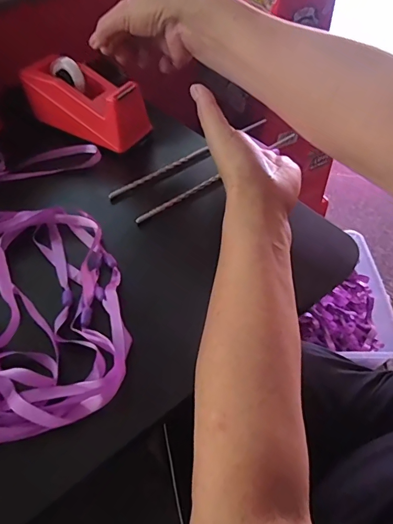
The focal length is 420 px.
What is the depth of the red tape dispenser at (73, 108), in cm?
48.5
